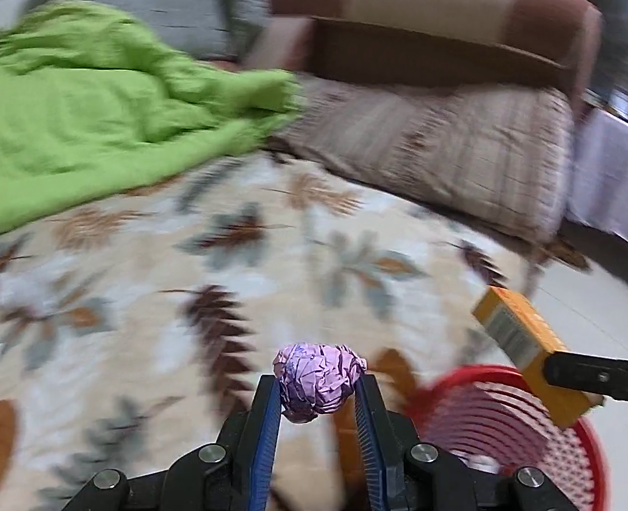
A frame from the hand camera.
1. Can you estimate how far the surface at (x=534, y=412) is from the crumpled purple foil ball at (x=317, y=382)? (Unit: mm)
295 mm
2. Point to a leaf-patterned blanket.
(x=101, y=313)
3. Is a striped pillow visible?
Yes
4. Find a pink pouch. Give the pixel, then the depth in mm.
Not in the image
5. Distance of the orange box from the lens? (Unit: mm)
174 mm
